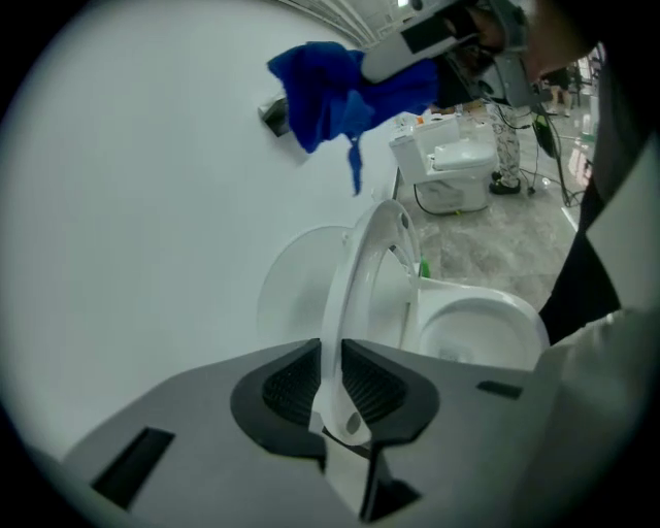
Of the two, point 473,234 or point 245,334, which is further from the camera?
point 473,234

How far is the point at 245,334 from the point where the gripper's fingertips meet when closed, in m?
0.423

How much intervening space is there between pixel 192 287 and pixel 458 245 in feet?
4.381

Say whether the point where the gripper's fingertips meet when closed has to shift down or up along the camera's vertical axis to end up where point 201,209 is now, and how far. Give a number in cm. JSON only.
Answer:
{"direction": "up", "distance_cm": 19.3}

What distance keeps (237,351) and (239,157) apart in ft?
1.928

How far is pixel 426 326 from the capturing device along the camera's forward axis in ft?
1.307

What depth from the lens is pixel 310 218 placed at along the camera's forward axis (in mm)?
609

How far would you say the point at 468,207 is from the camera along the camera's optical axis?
0.905m

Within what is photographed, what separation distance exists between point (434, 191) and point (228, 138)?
1.289 meters

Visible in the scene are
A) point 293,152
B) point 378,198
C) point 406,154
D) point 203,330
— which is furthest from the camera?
point 378,198

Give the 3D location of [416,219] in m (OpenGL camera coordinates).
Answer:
(0.725, 0.377, -1.196)

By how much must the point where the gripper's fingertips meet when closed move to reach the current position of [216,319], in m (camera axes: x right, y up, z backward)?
(-0.312, -0.095, -0.238)

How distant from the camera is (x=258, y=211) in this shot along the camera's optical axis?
1.467 ft

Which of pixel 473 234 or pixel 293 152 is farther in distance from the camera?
pixel 473 234

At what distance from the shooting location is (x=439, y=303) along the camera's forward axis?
388 millimetres

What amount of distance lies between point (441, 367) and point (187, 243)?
484 millimetres

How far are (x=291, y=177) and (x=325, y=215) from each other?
0.215m

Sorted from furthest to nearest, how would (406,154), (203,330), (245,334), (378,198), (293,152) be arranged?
(378,198) > (406,154) > (293,152) > (245,334) > (203,330)

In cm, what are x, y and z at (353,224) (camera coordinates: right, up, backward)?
(12.6, 21.8, -84.1)

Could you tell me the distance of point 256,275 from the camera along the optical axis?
44.3cm

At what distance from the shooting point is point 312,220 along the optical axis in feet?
2.031

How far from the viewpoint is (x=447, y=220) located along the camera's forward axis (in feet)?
3.302

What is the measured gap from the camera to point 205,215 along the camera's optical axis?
334mm

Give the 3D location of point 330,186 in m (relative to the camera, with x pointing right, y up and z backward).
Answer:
(0.001, 0.374, -0.704)

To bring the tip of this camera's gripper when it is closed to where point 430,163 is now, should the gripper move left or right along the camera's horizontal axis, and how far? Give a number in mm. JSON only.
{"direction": "right", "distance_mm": 662}

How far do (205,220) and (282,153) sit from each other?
14.68 inches

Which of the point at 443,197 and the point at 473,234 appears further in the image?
the point at 443,197
